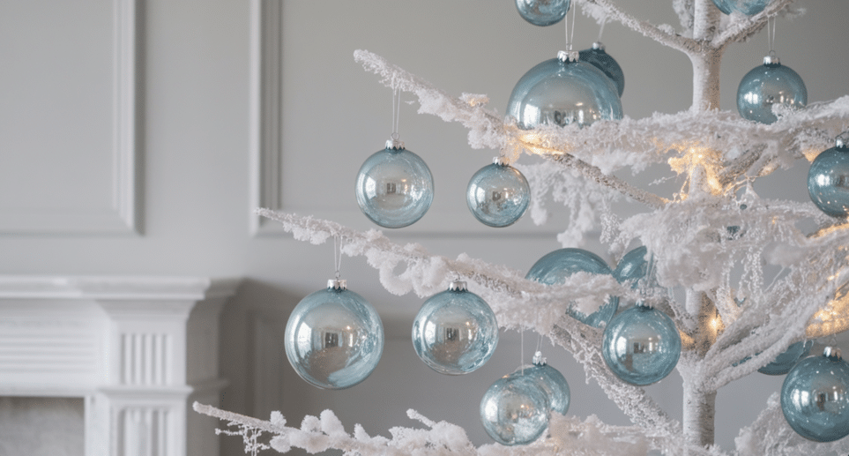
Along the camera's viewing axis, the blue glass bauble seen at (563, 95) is eighty-three centimetres out.
